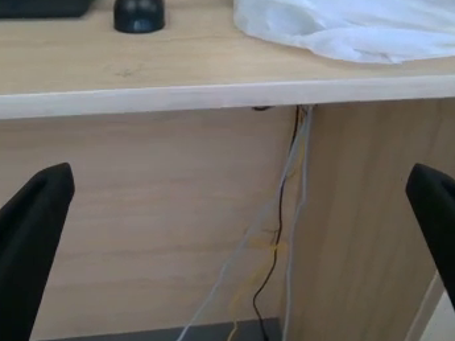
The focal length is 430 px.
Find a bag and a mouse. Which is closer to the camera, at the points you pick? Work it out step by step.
Bag: at (365, 5), depth ~ 34.6 cm
Mouse: at (140, 1), depth ~ 41.7 cm
Depths: 34.6 < 41.7
Closer: bag
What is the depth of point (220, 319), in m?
1.23
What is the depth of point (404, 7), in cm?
33.5
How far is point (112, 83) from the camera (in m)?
0.33
